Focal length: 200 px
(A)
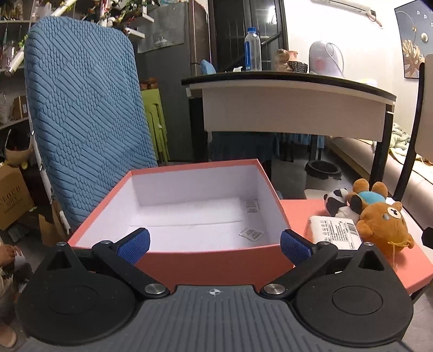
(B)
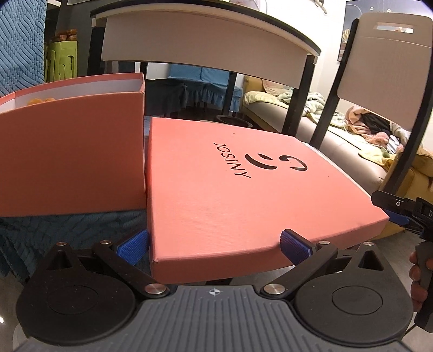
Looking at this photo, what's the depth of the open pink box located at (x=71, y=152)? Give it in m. 0.135m
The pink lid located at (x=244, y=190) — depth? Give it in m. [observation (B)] 0.199m
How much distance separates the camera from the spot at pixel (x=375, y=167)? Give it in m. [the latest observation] 0.675m
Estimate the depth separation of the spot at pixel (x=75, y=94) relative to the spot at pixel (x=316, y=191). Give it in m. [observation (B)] 0.100m
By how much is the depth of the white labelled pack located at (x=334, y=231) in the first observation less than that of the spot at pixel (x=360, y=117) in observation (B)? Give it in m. 0.770m
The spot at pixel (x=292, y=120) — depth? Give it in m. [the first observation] 0.589m
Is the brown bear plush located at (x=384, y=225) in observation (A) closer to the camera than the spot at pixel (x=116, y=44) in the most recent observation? Yes
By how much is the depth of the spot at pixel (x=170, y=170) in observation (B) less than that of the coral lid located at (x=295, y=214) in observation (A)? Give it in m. 0.199m
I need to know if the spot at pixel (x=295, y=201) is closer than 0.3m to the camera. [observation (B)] Yes
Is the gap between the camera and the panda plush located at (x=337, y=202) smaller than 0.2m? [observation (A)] No
